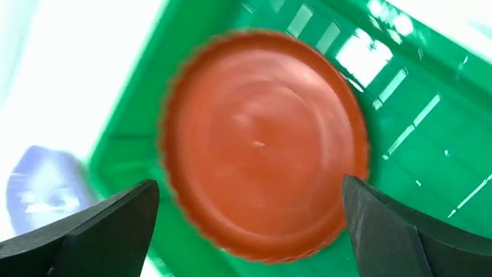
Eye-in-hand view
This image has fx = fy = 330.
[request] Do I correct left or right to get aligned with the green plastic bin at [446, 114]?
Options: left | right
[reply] right
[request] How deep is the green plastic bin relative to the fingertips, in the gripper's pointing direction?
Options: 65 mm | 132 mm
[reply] 65 mm
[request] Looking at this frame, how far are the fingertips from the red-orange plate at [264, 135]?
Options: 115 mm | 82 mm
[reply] 115 mm
